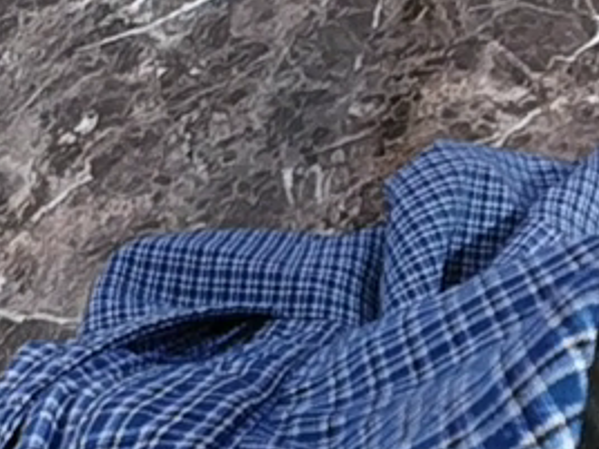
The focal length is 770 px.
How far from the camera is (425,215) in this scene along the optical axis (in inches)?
12.95

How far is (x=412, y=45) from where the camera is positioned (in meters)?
0.48

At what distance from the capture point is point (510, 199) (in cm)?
34.1

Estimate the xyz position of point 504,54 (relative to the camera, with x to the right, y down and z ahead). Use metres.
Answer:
(0.131, -0.112, 0.480)

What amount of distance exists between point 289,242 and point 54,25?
0.885ft

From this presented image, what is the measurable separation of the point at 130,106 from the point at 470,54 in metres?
0.22

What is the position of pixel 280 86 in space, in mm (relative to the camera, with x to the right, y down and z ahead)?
(-13, -83, 462)

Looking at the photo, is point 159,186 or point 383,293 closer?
point 383,293

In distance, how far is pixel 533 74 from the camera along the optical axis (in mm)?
471

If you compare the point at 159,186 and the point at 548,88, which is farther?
the point at 548,88

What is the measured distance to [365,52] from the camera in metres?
0.48

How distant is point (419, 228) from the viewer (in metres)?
0.32

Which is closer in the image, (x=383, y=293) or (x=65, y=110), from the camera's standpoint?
(x=383, y=293)

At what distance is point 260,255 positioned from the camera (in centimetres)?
32.1

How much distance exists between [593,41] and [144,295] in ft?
1.17

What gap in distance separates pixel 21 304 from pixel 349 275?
0.19m

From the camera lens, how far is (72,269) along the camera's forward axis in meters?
0.40
